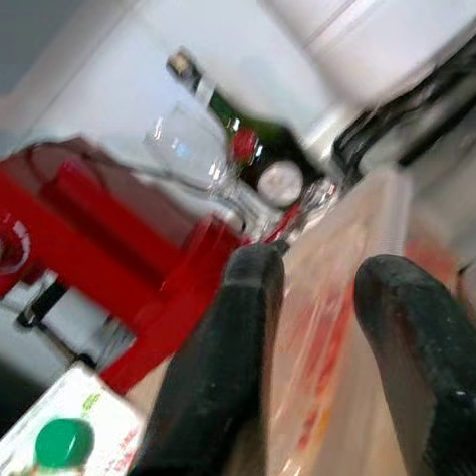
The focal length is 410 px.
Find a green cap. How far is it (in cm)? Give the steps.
Location: (65, 441)
Edges: (35, 443), (93, 443)
Size in pixels = 93 − 35 = 58 px
Physical size ≈ 3.1 cm
Distance from the camera = focal length × physical size / size in pixels = 410 × 3.1 / 58 = 21.9 cm
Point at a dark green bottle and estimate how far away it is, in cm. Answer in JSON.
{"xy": [275, 168], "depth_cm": 51.3}
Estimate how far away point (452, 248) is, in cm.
24.6
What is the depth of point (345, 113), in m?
0.592
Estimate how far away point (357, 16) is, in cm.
35.2
